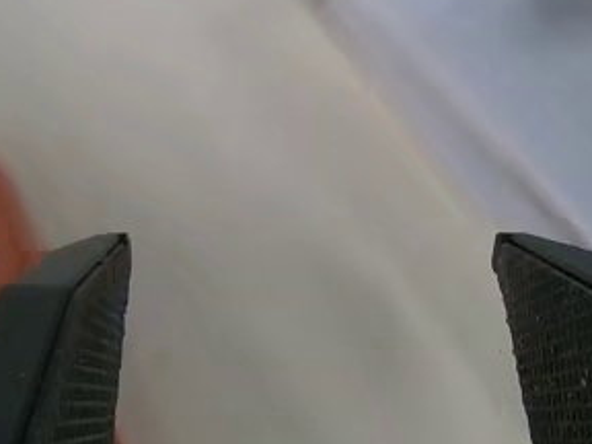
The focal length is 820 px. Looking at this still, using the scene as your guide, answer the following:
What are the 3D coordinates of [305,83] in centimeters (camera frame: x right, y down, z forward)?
(0.2, -4.1, 23.6)

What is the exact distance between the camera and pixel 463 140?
0.770 feet

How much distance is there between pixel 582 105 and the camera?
251 millimetres

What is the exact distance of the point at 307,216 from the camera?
20.9 centimetres

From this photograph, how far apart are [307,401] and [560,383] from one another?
0.304 ft

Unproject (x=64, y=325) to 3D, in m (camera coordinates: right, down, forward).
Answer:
(-0.021, 0.009, 0.073)

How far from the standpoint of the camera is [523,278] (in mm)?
96

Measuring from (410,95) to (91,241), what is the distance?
0.155 m

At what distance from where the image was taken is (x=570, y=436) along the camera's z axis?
0.083 m

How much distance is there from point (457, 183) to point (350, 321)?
0.057 metres

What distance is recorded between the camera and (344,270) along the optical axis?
0.201 meters

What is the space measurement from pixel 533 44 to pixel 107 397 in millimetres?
213

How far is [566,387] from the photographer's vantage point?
0.084 meters

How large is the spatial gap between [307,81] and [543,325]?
0.156 metres

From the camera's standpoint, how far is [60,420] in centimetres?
6.8

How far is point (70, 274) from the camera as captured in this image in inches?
3.21

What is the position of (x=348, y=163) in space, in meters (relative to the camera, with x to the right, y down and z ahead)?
(0.014, -0.016, 0.223)
